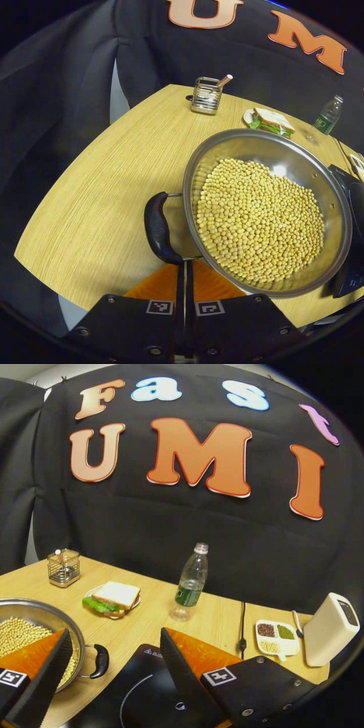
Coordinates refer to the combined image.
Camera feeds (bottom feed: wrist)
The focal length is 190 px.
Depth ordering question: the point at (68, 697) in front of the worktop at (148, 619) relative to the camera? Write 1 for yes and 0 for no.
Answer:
1
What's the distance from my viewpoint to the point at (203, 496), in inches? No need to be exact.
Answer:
about 24 in
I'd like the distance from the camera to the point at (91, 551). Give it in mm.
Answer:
about 813 mm
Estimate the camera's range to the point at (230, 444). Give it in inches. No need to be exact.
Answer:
about 21 in
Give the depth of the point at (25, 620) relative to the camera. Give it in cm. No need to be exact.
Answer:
about 25 cm
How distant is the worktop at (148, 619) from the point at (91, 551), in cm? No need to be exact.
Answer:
about 55 cm
